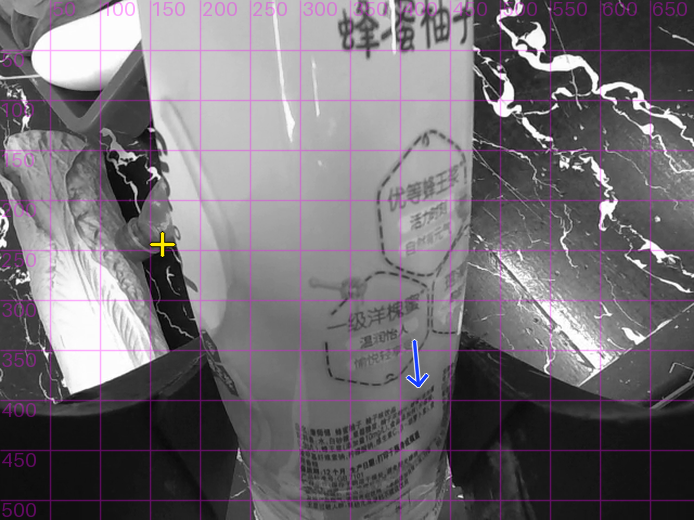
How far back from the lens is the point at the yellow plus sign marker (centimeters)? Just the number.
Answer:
32.8
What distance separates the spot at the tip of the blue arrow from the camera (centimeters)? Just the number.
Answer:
8.3
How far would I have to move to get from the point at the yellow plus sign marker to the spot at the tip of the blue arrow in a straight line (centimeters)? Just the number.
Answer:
29.5
